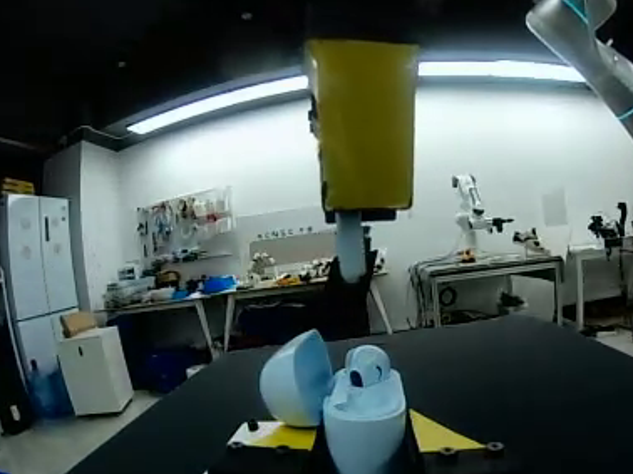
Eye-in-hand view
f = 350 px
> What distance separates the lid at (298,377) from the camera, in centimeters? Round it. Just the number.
10
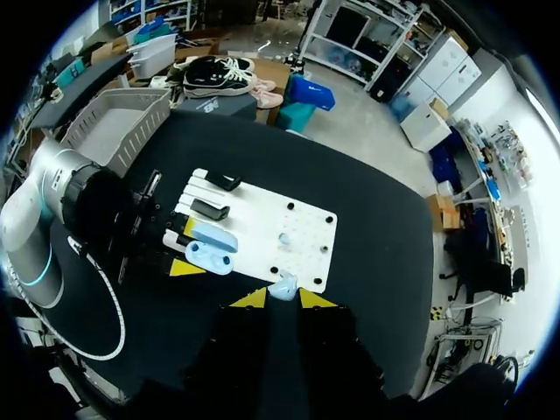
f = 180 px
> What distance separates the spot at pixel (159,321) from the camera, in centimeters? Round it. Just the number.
23
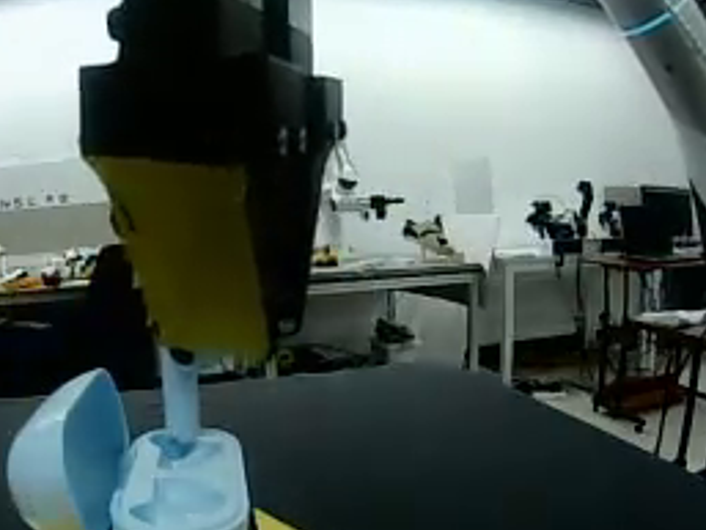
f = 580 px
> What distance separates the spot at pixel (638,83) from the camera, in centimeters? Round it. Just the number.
391
